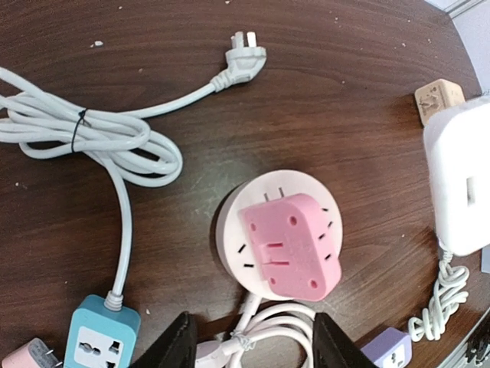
**Which should be considered closer to the gripper's fingertips, the pink socket block at x=289, y=229 or the purple power strip at x=390, y=350?
A) the pink socket block
B) the purple power strip**
A

**Which is it in the photo: is the white plug at x=246, y=59 to the left or to the right of the purple power strip at x=390, y=350?
A) right
B) left**
B

**Toward the white plug at x=246, y=59 in the image: is the purple power strip at x=390, y=350 moved up or down?
A) up
B) down**
A

